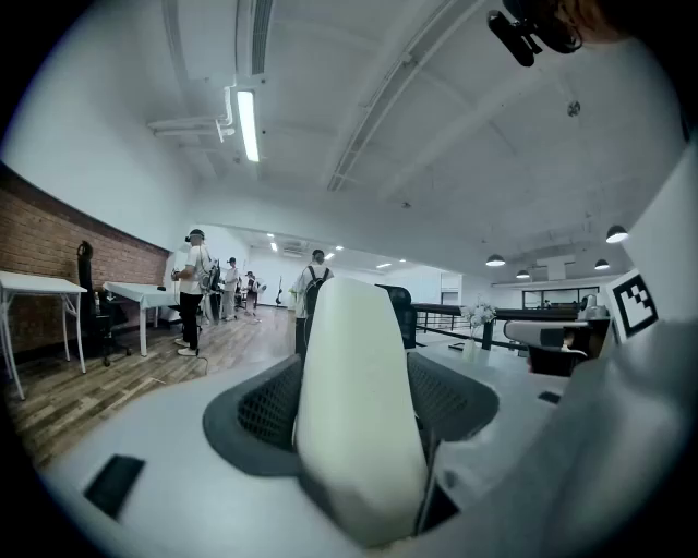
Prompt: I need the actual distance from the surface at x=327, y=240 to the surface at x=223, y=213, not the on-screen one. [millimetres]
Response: approx 2239 mm

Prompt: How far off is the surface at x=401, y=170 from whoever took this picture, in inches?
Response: I'd estimate 110.7 in.

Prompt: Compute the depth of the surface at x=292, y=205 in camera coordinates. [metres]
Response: Maybe 3.156 m.

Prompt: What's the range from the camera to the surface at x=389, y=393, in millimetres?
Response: 71 mm or so.

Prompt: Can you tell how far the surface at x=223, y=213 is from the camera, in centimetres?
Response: Roughly 266.6 cm from the viewpoint.

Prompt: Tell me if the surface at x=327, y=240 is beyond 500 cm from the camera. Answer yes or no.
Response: No.

